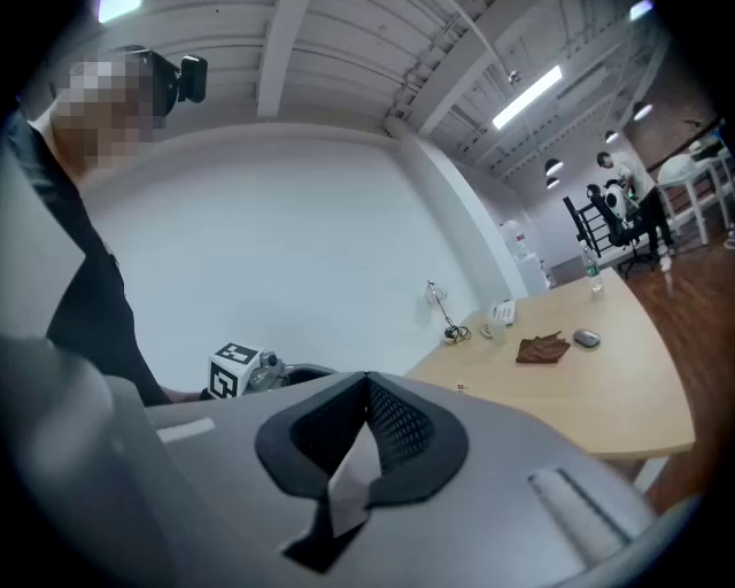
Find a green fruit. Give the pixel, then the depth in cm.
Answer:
not in view
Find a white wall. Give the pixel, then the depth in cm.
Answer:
(287, 230), 83 centimeters
